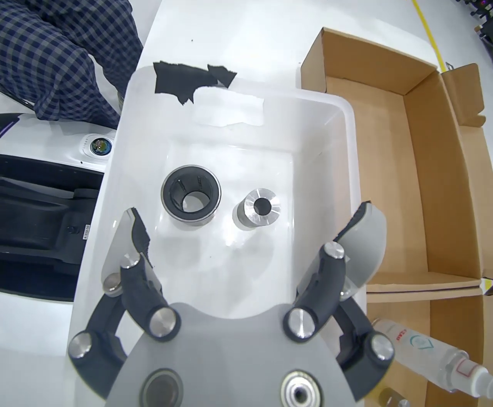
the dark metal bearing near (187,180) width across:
5.1 cm
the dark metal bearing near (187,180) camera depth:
17.8 cm
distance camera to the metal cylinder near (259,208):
18.6 cm
